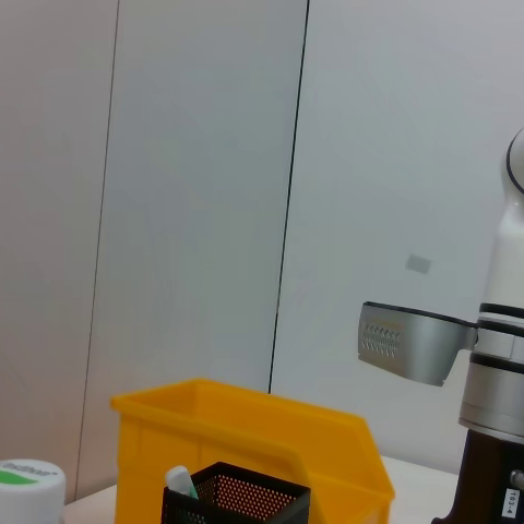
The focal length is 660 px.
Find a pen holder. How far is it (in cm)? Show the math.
Position in the image: (240, 497)
Endpoints: (163, 492), (309, 492)
Size in the image = 309 - 163 = 146 px
Physical size ≈ 9.7 cm
Depth = focal length * physical size / size in the image = 660 * 9.7 / 146 = 43.8 cm
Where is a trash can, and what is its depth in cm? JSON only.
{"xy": [235, 437], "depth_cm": 51.5}
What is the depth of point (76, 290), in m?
0.633
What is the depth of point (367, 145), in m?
0.925
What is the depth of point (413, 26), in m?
0.897
